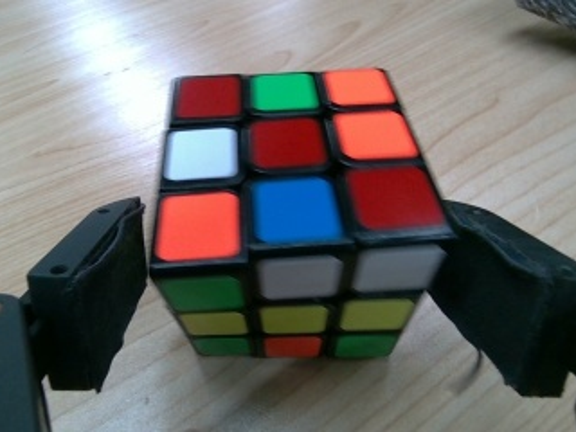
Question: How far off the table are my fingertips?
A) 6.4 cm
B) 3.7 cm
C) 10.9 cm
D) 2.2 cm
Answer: D) 2.2 cm

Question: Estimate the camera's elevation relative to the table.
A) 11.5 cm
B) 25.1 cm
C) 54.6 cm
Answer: A) 11.5 cm

